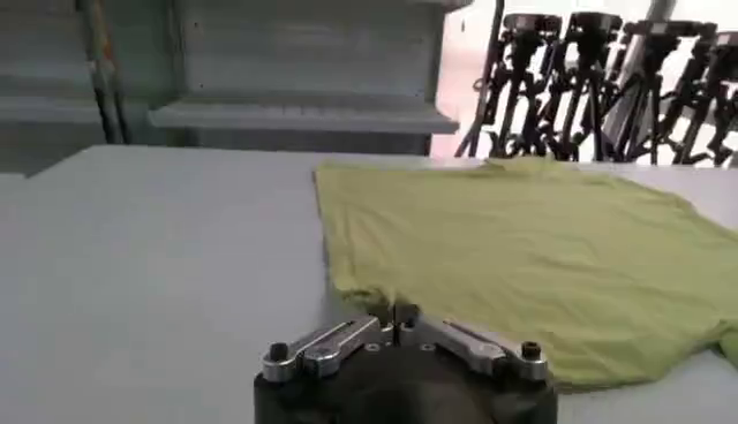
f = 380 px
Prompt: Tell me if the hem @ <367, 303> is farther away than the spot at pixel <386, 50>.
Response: No.

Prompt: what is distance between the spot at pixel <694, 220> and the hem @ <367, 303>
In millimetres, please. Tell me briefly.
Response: 477 mm

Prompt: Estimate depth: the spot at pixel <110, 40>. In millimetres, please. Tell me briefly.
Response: The camera is 885 mm from the spot at pixel <110, 40>.

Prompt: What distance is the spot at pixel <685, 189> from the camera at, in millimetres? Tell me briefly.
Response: Looks like 610 mm.

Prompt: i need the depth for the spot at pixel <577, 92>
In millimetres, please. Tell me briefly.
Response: Maybe 1386 mm.

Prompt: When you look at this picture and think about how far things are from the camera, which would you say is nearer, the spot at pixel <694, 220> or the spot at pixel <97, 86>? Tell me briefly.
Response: The spot at pixel <694, 220> sits closer.

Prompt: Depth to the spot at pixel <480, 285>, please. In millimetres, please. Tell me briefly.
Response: 335 mm or so.

